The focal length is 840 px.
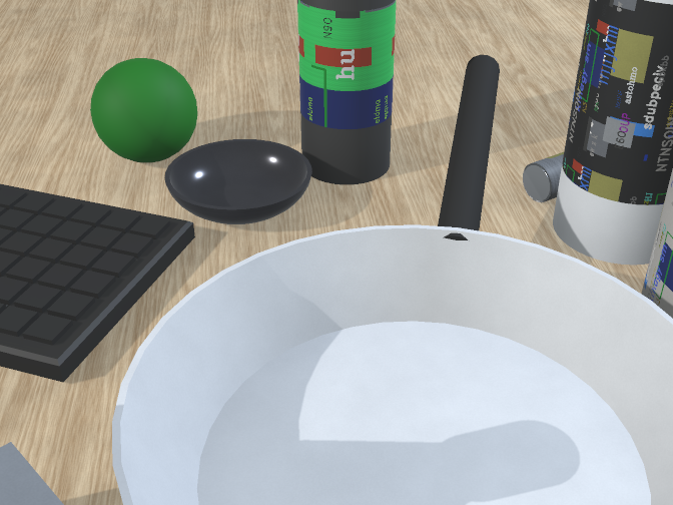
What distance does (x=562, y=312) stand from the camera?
40.2cm

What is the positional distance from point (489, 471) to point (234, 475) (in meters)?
0.10

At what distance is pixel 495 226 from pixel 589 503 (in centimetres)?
21.2

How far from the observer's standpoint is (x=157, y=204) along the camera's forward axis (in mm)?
531

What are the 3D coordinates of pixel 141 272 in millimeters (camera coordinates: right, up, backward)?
(-102, -10, -448)

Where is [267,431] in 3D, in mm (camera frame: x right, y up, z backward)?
(-30, -77, -366)

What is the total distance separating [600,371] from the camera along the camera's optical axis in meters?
0.39

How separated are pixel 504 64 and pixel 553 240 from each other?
0.28 m

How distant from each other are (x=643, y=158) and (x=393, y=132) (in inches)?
8.59

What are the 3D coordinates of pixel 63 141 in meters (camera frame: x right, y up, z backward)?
(-0.192, 0.078, -0.602)

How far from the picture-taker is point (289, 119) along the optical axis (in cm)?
63.3

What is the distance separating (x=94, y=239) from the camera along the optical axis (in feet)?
1.53

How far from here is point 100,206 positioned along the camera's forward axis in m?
0.50

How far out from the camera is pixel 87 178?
1.832 feet

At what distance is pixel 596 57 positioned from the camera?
43.1 centimetres

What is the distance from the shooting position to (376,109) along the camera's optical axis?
52.9 cm
